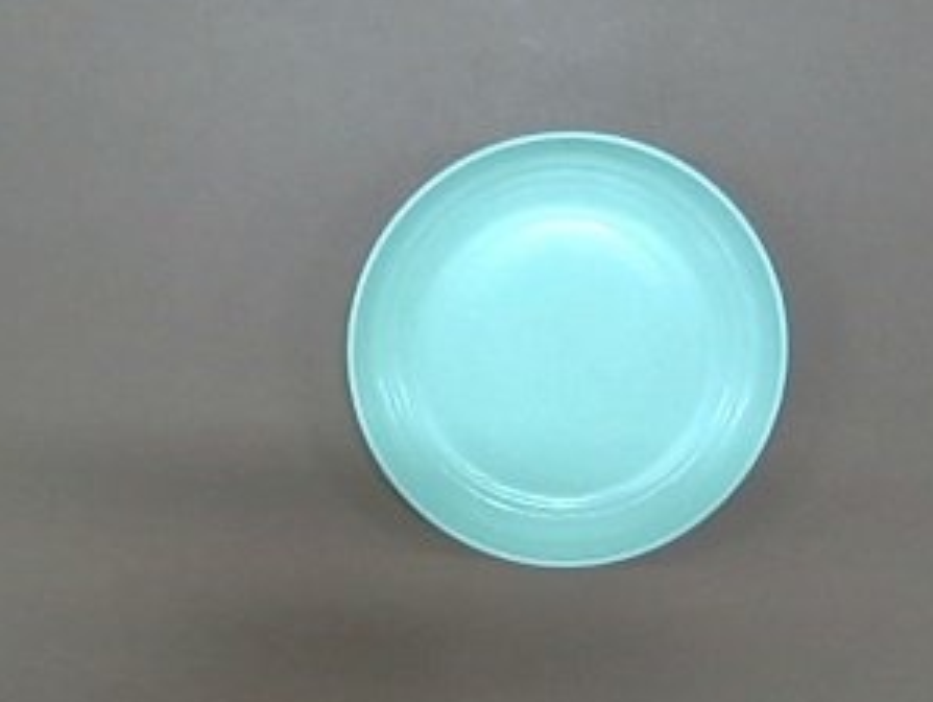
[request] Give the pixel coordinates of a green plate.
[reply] 568,346
